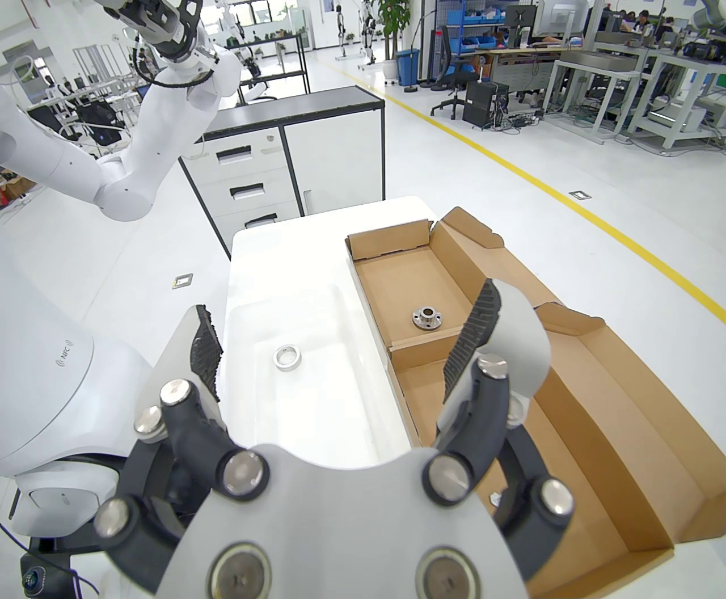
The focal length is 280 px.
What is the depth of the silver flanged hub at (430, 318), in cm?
53.2
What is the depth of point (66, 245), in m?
2.322
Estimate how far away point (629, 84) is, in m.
2.477
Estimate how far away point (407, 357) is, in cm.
44.3
